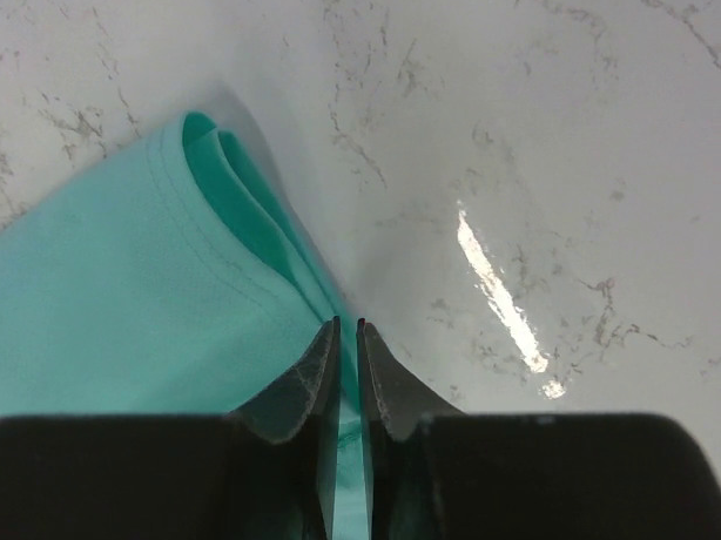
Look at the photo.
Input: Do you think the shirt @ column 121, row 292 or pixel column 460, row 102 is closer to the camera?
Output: pixel column 460, row 102
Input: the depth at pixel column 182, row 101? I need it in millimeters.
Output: ~151 mm
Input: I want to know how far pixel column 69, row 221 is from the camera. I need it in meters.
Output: ~0.161 m
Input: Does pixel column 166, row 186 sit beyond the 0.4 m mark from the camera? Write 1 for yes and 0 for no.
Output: 0
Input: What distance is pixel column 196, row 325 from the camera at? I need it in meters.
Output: ~0.168 m
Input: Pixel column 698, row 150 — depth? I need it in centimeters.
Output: ~14.0 cm
